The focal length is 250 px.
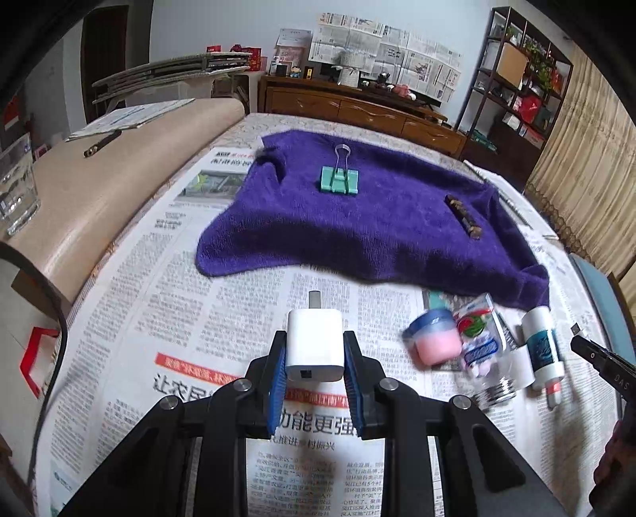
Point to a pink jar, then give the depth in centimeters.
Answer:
[435, 338], 14.3 centimeters

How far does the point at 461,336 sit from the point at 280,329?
0.127 m

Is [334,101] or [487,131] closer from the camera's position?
[334,101]

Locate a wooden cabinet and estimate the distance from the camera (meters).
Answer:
(358, 107), 1.614 meters

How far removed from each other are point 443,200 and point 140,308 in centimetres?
36.6

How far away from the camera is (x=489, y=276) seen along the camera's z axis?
0.175 meters

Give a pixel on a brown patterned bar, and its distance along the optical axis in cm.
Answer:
[463,217], 26.3 cm

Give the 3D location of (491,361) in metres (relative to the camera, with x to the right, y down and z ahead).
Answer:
(0.120, 0.057, 0.125)

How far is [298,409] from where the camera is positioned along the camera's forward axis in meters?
0.121

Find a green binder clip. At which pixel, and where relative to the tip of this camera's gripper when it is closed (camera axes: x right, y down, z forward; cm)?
(339, 179), offset (2.8, -14.0, 12.0)

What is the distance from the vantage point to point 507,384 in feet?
0.376

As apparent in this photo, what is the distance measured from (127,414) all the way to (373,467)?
0.146 m

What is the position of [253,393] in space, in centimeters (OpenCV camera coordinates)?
(-2.0, 3.8, 7.2)

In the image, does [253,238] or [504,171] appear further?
[504,171]

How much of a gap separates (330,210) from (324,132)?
28.3cm

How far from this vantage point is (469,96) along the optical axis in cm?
153.2

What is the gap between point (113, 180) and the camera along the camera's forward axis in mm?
170

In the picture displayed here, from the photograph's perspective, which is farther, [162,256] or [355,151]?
[355,151]

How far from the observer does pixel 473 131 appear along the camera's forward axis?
162.3 centimetres

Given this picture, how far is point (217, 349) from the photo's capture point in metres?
0.135

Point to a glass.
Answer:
(16, 191)

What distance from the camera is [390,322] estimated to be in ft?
0.546

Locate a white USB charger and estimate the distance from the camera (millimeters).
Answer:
(315, 345), 100 millimeters
